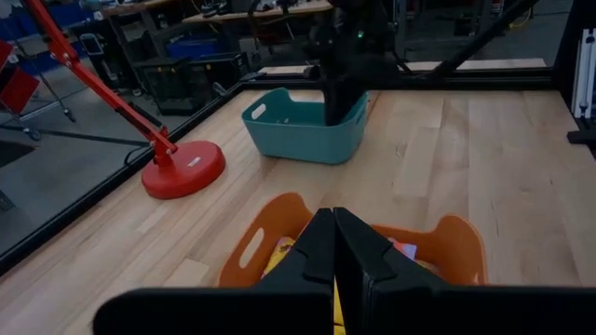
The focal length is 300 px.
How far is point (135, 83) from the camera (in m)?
3.715
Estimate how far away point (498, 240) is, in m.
0.331
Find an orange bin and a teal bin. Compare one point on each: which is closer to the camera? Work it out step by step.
Orange bin: at (450, 246), depth ~ 27.5 cm
Teal bin: at (277, 125), depth ~ 48.0 cm
Comparison: 27.5 < 48.0
Answer: orange bin
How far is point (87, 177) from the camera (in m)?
2.352
